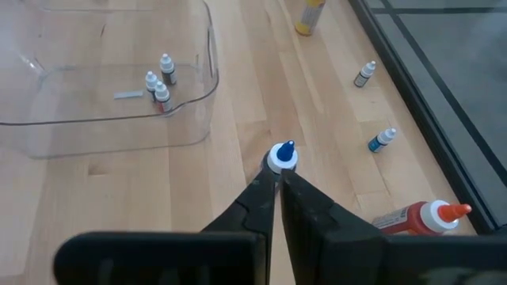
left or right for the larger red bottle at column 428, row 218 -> Right
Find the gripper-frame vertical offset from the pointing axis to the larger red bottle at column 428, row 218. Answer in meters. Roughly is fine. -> 0.10 m down
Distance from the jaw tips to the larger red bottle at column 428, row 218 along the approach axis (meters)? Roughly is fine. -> Approximately 0.11 m
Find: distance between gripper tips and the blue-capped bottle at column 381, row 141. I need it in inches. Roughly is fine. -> Approximately 11 in
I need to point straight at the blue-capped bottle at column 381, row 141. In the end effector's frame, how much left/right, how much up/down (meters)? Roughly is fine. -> 0.16 m to the right / 0.06 m down
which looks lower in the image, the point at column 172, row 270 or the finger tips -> The point at column 172, row 270
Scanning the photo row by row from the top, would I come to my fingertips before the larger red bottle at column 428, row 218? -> Yes
